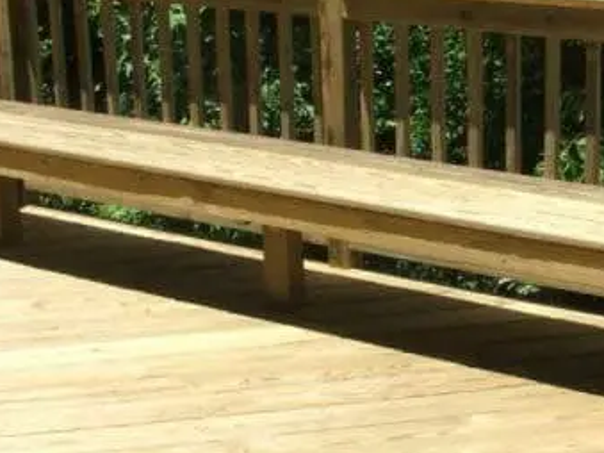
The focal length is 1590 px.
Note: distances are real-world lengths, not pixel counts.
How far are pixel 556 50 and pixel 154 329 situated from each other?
1.42 metres

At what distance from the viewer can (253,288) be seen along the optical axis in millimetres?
5021

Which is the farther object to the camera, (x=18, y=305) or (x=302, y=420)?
(x=18, y=305)

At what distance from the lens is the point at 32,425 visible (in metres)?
4.05

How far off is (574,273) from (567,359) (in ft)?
1.83

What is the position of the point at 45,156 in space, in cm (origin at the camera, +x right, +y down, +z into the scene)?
(-78, -22, 488)

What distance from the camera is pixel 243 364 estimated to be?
4405mm

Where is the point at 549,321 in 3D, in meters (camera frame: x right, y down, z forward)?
(0.72, 0.28, 4.63)

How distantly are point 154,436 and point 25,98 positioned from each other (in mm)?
2257

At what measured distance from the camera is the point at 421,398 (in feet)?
13.5

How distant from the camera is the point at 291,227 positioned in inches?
173

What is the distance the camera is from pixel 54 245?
5.52 metres

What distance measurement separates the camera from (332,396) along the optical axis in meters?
4.15

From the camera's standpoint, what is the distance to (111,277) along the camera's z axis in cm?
516

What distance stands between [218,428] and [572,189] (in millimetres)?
1129

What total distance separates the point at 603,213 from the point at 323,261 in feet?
4.88

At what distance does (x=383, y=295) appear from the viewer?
16.1 ft

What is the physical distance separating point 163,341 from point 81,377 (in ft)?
1.07

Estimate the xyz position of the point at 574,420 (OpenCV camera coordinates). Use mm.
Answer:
(674, 478, 3928)

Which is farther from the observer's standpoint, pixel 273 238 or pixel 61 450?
pixel 273 238

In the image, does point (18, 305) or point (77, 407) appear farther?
point (18, 305)
